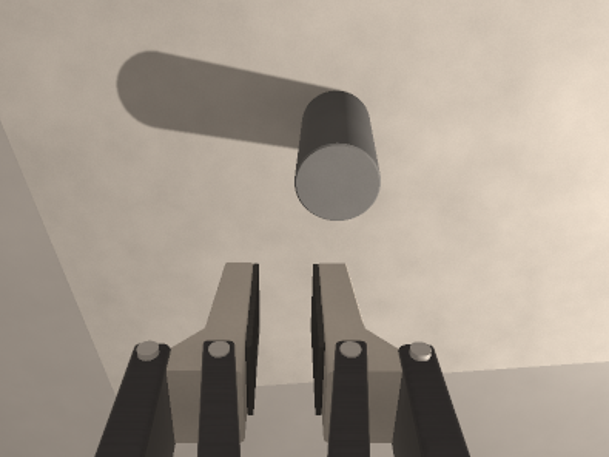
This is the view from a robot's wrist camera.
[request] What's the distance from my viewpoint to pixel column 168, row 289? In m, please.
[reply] I'd estimate 0.35 m.
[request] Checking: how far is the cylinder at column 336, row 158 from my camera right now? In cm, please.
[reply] Its depth is about 22 cm.
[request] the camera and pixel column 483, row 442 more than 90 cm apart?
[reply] no
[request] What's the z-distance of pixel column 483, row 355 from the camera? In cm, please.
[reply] The camera is 37 cm from pixel column 483, row 355.
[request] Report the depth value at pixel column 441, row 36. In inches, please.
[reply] Estimated at 11 in.
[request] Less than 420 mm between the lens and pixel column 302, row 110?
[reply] yes
